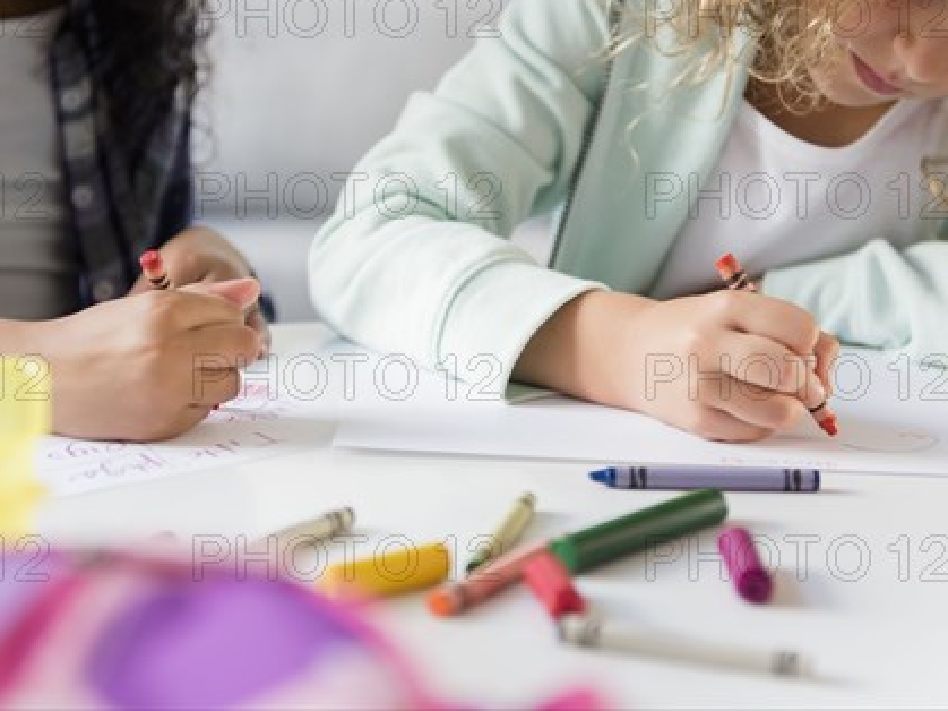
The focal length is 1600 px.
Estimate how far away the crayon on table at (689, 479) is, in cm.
69.2
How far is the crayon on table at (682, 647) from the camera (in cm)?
51.3
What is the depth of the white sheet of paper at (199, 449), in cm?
73.4
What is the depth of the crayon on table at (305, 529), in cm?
61.5
